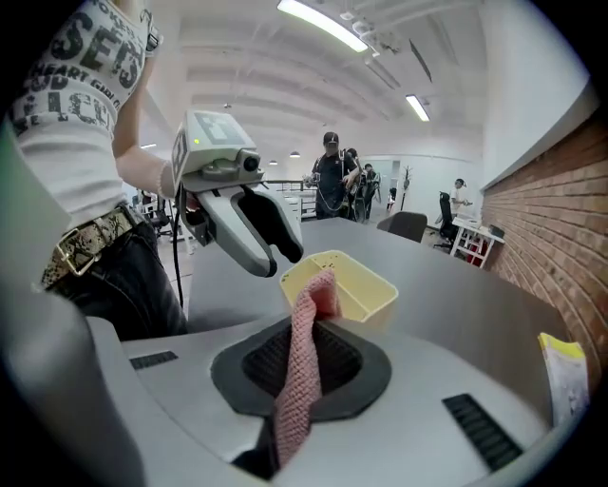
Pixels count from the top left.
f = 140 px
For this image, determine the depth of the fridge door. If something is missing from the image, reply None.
None
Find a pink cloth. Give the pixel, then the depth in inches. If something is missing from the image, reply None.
(x=302, y=357), 2.8 in
